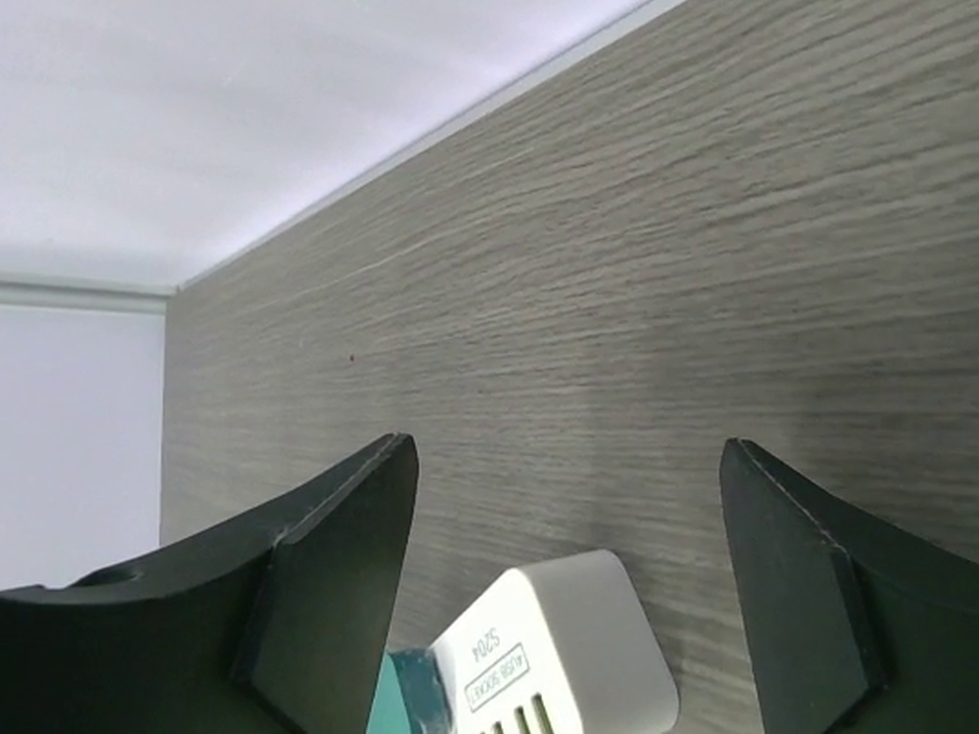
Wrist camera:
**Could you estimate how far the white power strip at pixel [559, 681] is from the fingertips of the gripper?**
5.8 cm

